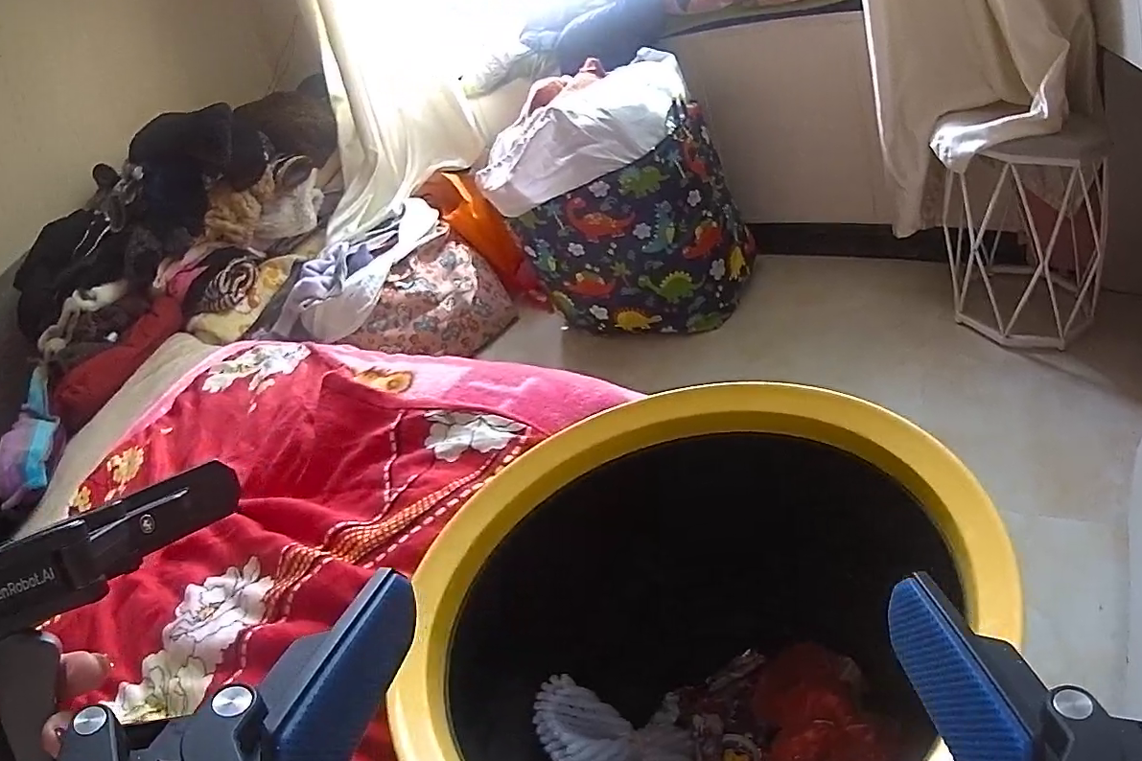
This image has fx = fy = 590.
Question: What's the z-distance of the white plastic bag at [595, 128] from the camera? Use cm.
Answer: 106.5

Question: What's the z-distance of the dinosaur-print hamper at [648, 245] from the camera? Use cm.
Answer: 121.1

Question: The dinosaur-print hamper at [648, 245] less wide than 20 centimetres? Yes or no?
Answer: no

